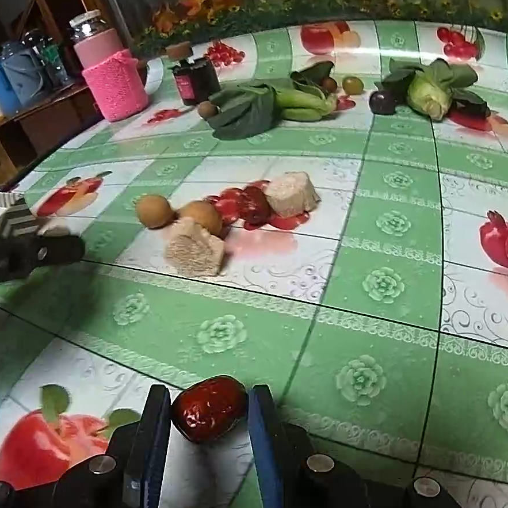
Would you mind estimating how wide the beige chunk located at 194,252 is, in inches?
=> 1.2
